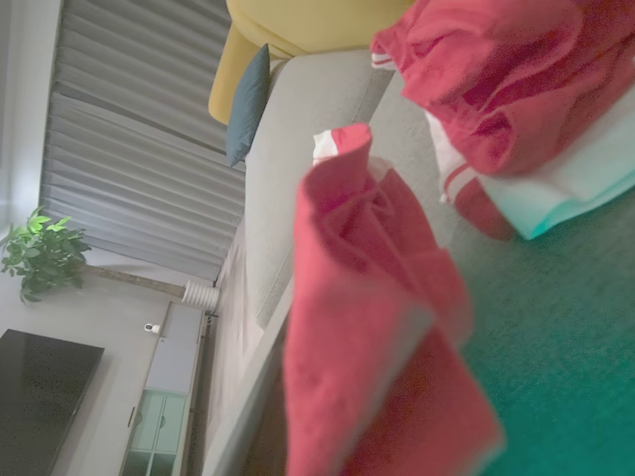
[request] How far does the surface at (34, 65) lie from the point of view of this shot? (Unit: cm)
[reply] 300.8 cm
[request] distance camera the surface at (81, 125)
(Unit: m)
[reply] 3.344 m
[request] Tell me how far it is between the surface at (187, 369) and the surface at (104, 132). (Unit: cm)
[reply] 257.6 cm
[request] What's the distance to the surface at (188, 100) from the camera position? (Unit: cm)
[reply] 343.7 cm
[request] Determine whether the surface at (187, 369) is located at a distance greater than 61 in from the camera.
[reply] yes
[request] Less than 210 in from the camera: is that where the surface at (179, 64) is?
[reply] yes
